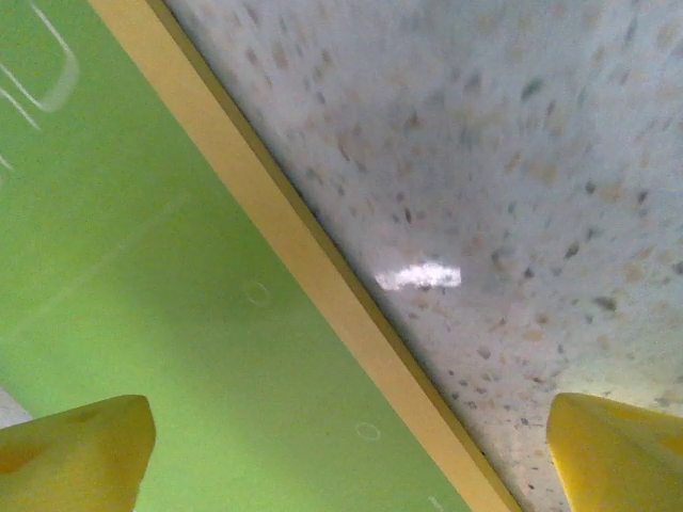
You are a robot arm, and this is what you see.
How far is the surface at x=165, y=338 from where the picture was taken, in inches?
5 inches from the camera.
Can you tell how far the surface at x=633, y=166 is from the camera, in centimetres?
Roughly 7 centimetres.
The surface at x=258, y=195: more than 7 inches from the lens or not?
No
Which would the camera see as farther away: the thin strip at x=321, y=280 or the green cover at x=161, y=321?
That's the green cover.
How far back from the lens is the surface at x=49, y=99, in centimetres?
Close to 9 centimetres.
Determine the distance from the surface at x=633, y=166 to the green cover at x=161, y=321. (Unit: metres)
0.11 metres or so.
